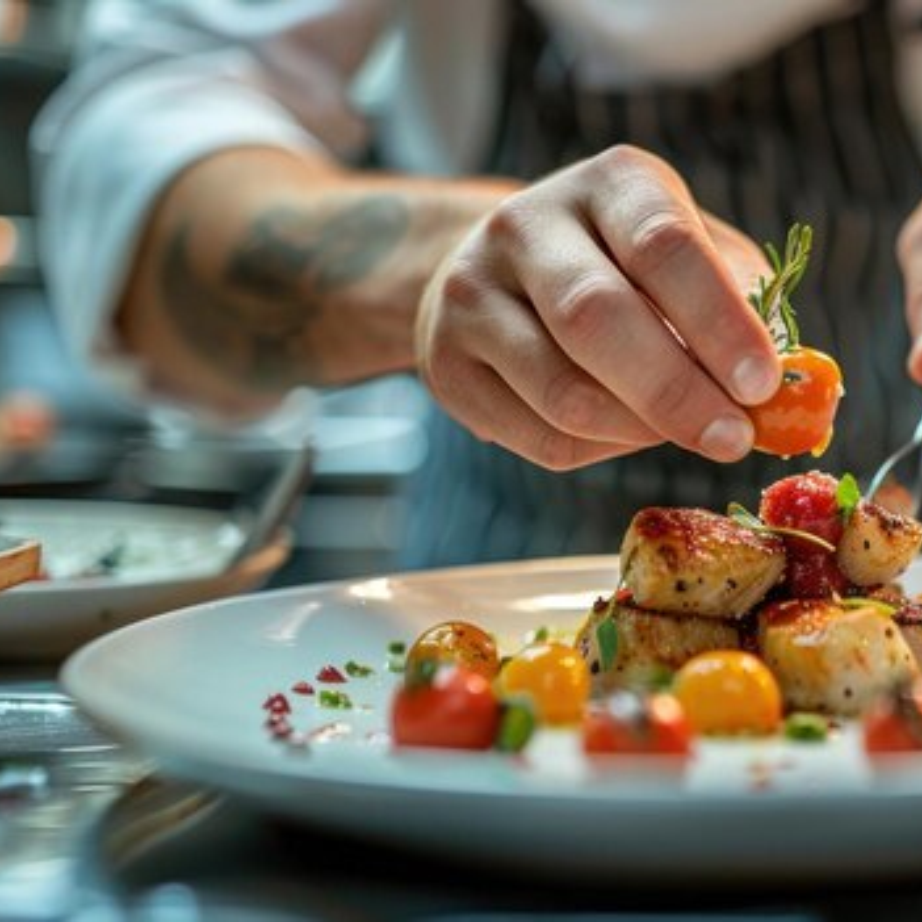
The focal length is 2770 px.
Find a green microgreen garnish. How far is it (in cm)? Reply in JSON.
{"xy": [784, 287], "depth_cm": 68.5}
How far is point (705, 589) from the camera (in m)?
0.671
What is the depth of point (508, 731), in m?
0.586
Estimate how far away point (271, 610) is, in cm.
70.8
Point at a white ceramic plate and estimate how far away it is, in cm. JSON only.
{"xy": [723, 799], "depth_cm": 50.5}
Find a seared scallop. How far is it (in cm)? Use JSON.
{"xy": [700, 563], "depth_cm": 66.8}
